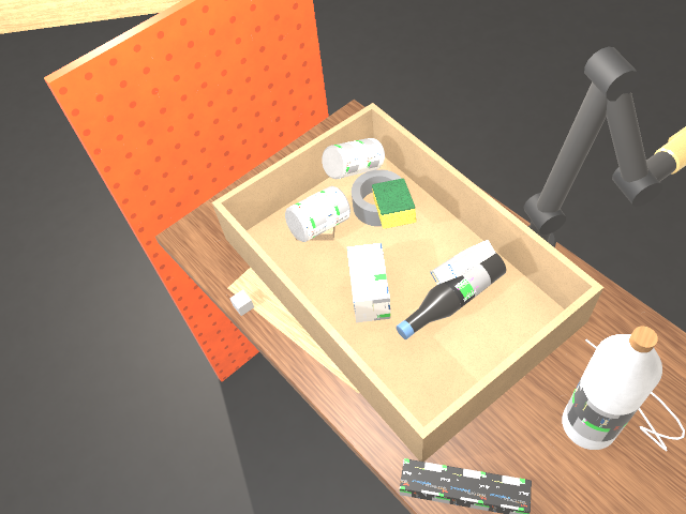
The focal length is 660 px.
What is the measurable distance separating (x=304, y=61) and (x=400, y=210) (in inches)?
21.31

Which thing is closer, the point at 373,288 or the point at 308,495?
the point at 373,288

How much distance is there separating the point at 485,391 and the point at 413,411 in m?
0.147

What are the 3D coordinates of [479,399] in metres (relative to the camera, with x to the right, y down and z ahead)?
(0.216, 0.226, 1.047)

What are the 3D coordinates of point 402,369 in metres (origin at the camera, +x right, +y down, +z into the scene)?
(0.105, 0.200, 1.168)

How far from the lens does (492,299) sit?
4.044 feet

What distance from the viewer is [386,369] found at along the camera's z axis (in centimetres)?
117.1

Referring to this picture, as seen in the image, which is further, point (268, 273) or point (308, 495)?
point (308, 495)

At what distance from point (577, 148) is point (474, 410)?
0.451 metres

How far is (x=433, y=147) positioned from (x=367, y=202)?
1493 millimetres

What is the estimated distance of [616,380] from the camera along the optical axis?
0.875m

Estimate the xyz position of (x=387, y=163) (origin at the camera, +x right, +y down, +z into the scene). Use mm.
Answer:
(97, -204, 1443)

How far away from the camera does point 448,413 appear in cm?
99.6

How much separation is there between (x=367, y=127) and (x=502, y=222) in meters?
0.374

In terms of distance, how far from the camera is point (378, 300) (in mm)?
1168

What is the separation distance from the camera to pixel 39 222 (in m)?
2.687

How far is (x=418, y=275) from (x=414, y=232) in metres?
0.102

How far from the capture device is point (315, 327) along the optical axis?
3.750ft

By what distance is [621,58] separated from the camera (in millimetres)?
938

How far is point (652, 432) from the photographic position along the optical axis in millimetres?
1070
